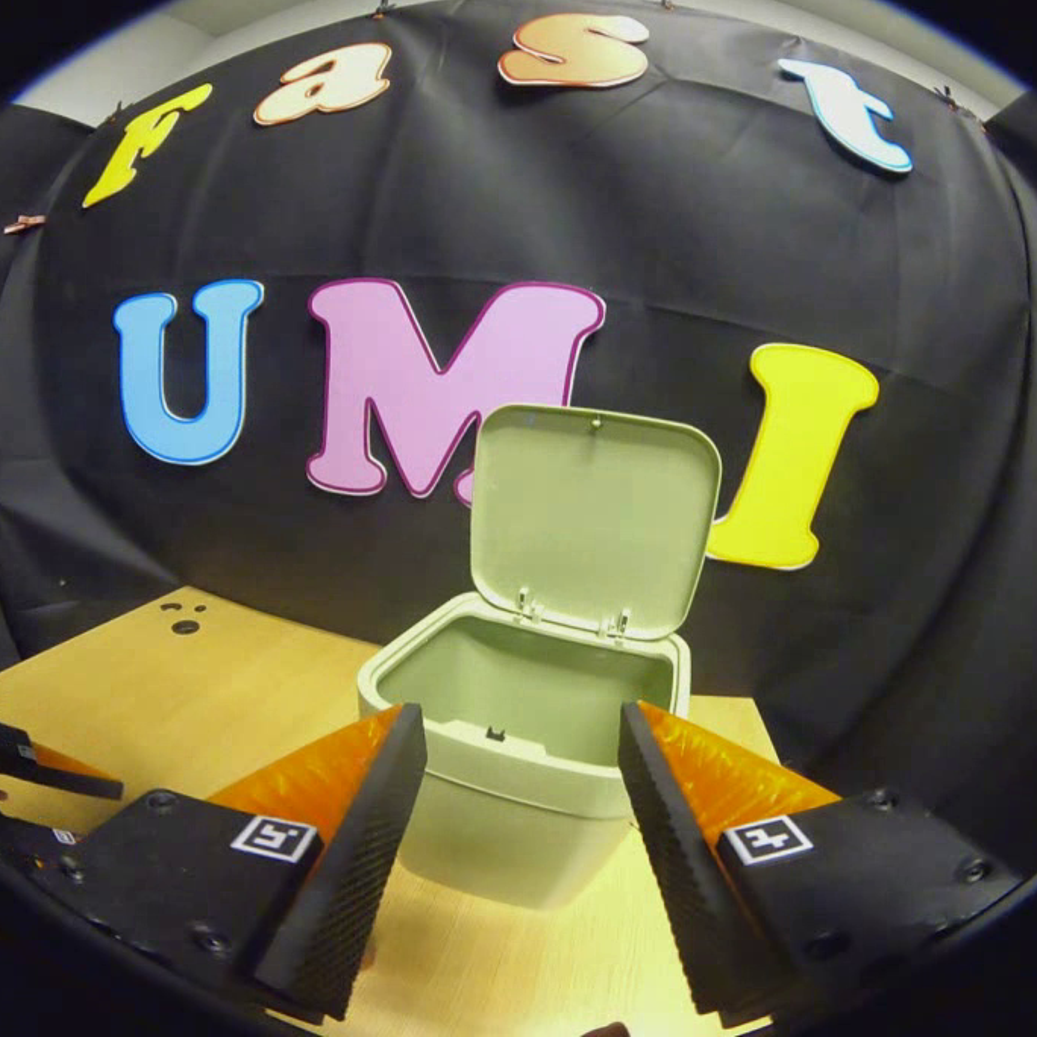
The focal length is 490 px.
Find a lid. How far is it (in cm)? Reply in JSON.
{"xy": [593, 493], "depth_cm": 36.9}
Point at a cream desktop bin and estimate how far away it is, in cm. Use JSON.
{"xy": [546, 648], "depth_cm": 41.8}
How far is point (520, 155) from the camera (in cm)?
42.6
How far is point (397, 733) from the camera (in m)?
0.12
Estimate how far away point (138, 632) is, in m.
0.64
